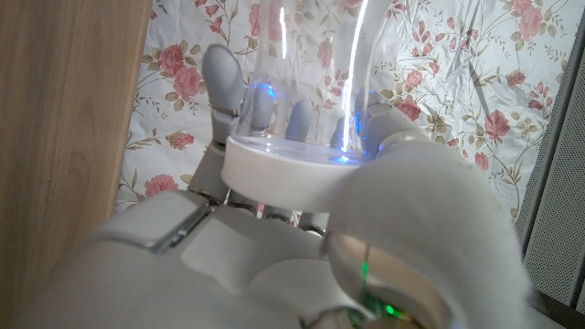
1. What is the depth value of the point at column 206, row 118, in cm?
41.8 centimeters
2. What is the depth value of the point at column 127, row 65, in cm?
33.8 centimeters
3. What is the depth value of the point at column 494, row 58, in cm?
43.8 centimeters
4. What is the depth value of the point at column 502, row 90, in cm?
44.9 centimeters
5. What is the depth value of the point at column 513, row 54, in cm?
44.0 centimeters
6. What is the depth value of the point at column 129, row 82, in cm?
35.1 centimeters
